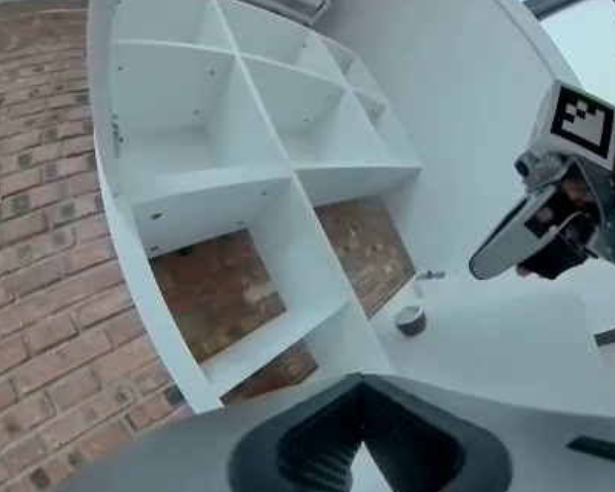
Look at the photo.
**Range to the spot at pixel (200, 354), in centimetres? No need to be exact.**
Approx. 51 centimetres.

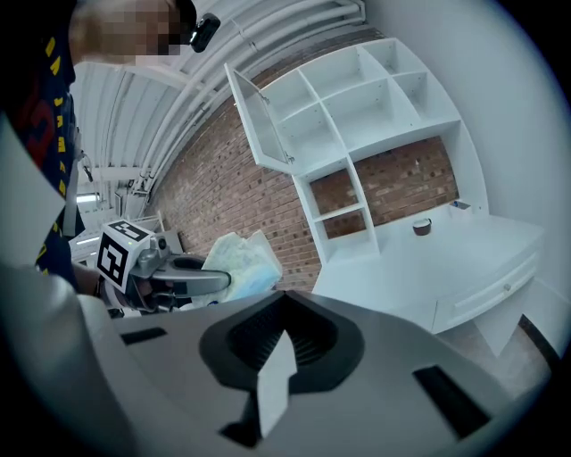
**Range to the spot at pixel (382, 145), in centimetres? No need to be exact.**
Approx. 54 centimetres.

